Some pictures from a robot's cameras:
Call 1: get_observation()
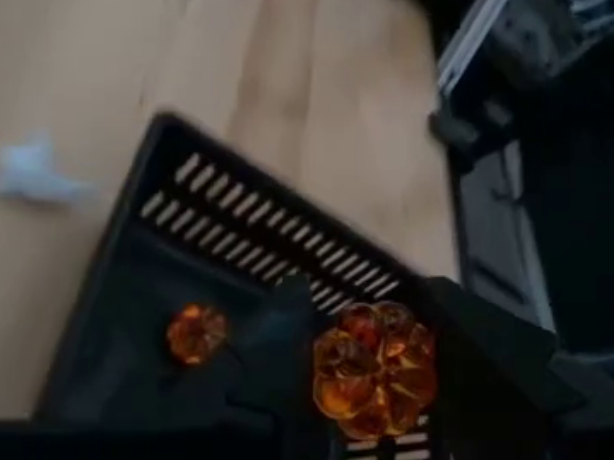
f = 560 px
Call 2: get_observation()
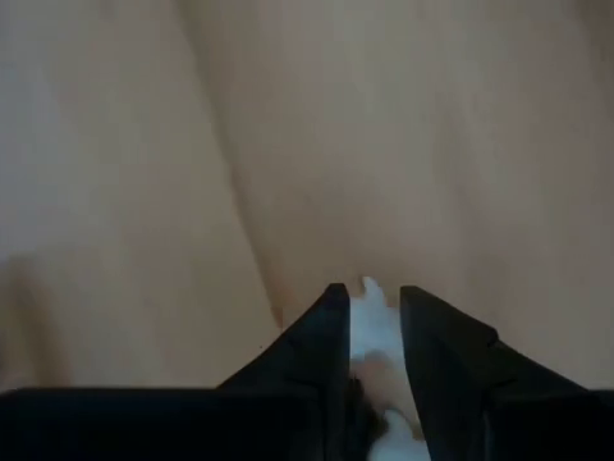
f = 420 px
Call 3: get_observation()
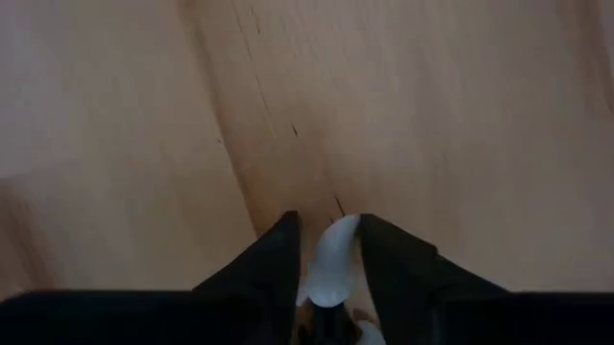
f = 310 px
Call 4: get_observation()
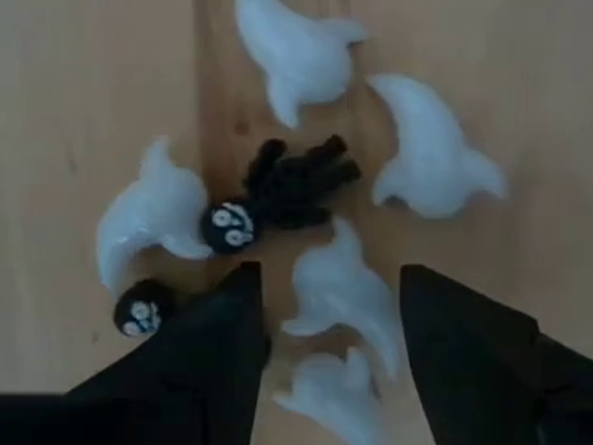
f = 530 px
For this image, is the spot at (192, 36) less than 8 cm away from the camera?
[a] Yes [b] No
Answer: b
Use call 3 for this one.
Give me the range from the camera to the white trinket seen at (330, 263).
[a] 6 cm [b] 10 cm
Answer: b
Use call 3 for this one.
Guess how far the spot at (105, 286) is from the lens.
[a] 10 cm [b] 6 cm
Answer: a
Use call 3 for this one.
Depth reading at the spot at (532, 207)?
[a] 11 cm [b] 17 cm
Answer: a
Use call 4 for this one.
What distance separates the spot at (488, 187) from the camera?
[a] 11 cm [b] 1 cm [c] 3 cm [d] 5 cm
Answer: a
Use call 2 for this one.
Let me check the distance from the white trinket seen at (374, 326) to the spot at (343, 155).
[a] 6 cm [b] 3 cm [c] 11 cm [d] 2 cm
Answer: a
